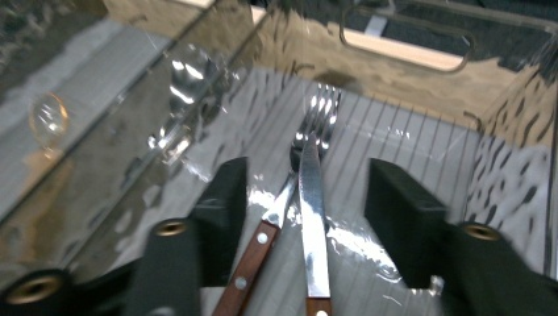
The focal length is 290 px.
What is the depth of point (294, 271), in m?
0.168
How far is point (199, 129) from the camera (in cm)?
15.0
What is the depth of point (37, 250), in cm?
13.1
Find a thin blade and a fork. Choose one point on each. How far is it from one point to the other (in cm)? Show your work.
Thin blade: pixel (312, 212), depth ≈ 17.9 cm
Fork: pixel (320, 117), depth ≈ 22.0 cm
Offset across the image ≈ 6.6 cm
Depth offset = 22.0 - 17.9 = 4.1 cm
Straight-line distance = sqrt(offset across the image^2 + depth offset^2) = sqrt(6.6^2 + 4.1^2) = 7.8 cm
